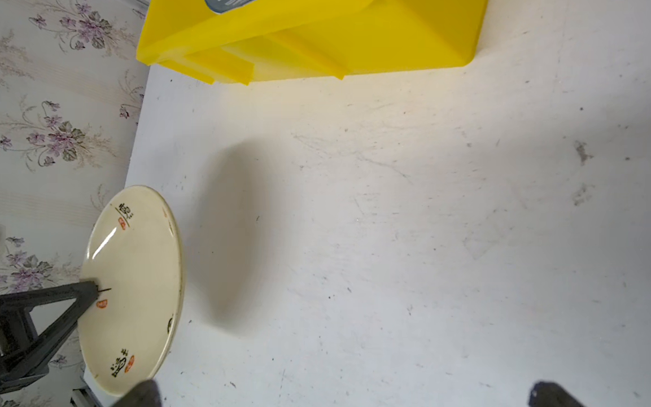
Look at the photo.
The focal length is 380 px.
Input: Which has the larger depth value, the spot at pixel 422,148 or the held plate at pixel 136,282?
Output: held plate at pixel 136,282
Input: Which has the larger depth value, the spot at pixel 60,71 or the spot at pixel 112,337?
Output: spot at pixel 60,71
Input: Which has the larger depth value, the spot at pixel 33,219 or the spot at pixel 275,290?
Output: spot at pixel 33,219
